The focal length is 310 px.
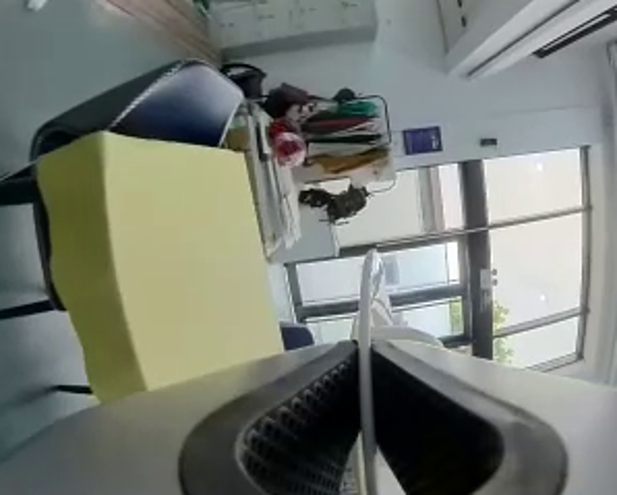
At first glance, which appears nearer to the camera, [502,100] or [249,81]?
[249,81]

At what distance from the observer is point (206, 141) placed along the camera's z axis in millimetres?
844

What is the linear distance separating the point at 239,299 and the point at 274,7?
315.8 centimetres

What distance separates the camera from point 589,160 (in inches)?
126.68

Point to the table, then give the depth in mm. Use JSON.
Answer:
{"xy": [156, 264], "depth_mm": 521}

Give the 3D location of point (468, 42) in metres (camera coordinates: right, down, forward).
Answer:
(1.480, -1.903, 2.275)

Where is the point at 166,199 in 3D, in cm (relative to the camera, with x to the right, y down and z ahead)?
(-26.4, -8.2, 56.2)

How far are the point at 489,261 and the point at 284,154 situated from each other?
3.09 metres

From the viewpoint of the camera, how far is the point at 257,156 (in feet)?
7.85

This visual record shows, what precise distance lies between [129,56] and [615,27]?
185.39 inches

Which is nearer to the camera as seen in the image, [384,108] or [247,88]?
[247,88]

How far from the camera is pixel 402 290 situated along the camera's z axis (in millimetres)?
4121

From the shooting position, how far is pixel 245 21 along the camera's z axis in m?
2.73

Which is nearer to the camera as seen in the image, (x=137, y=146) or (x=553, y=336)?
(x=137, y=146)

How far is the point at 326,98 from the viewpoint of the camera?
3276 millimetres

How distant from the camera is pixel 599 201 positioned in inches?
126.39

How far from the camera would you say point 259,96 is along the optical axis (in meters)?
2.98

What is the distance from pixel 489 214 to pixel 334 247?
212.1 cm
